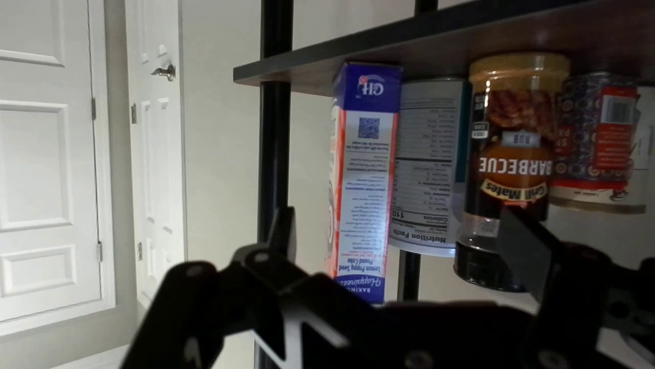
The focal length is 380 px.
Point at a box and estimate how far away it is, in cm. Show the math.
Pixel: (365, 179)
Edge pixels: (331, 179), (391, 184)
Size in pixels = sqrt((391 - 331)^2 + (184 - 179)^2) = 60 px
Real size: about 4.3 cm
Distance from the camera = focal length * real size / size in pixels = 380 * 4.3 / 60 = 27.2 cm
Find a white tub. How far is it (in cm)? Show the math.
Pixel: (428, 169)
Edge pixels: (423, 253), (437, 78)
Size in pixels = sqrt((437 - 423)^2 + (253 - 78)^2) = 176 px
Real size: about 13.4 cm
Distance from the camera = focal length * real size / size in pixels = 380 * 13.4 / 176 = 28.9 cm
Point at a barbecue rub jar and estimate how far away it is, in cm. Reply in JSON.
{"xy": [514, 148], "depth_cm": 21.7}
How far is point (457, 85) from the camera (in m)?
0.28
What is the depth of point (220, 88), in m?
1.28
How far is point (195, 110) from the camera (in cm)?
141.8
